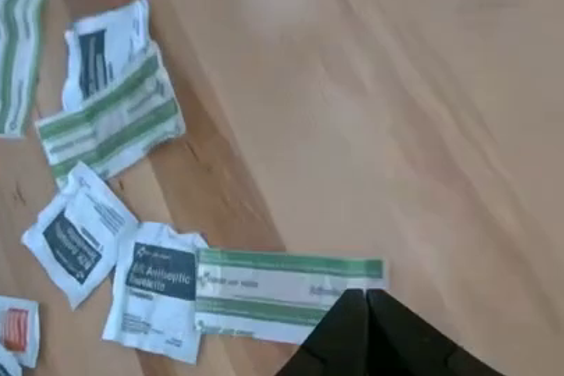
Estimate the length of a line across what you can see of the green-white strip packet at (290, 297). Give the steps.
Real span ~ 3.4 cm
Endpoints: (287, 341), (293, 255)
Apparent span = sqrt((293 - 287)**2 + (341 - 255)**2) = 86 px
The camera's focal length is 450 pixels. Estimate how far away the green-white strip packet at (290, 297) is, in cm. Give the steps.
Distance = focal length * real span / apparent span = 450 * 3.4 / 86 = 17.8 cm
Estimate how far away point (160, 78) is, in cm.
19.9
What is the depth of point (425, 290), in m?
0.160
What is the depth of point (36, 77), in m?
0.236
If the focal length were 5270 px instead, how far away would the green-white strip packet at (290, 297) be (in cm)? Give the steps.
Distance = focal length * real span / apparent span = 5270 * 3.4 / 86 = 208.3 cm
